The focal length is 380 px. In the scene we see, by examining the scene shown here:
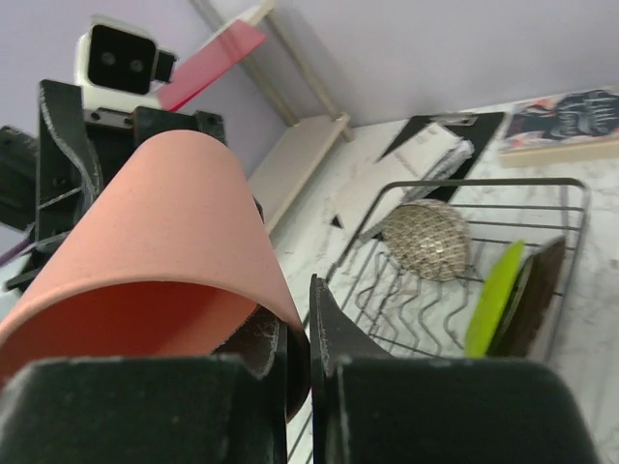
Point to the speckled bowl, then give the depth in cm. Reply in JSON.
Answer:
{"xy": [426, 240], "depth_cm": 49.6}

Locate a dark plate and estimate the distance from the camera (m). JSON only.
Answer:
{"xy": [537, 295], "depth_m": 0.302}

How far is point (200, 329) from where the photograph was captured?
0.16 m

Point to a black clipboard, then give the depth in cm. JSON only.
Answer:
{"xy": [486, 132], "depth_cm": 65.3}

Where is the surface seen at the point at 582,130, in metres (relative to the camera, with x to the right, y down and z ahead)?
(0.371, -0.139, 0.505)

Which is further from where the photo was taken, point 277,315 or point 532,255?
point 532,255

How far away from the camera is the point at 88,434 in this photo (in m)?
0.03

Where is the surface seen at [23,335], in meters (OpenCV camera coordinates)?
(-0.078, 0.028, 0.103)

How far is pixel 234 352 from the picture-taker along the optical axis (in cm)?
7.8

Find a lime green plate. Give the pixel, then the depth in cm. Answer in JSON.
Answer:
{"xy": [493, 298], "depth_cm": 32.8}

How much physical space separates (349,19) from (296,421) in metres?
0.69

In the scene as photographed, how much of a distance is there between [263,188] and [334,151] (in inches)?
7.78

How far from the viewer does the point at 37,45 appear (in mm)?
651

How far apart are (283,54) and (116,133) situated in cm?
68.7

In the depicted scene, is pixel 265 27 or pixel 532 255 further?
pixel 265 27

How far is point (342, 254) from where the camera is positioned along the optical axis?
0.65 metres

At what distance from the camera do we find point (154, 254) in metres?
0.09

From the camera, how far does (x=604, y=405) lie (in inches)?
13.53

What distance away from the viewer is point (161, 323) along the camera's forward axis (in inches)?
5.94

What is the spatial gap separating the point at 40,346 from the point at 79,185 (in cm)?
13.1

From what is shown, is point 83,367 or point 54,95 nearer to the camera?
point 83,367
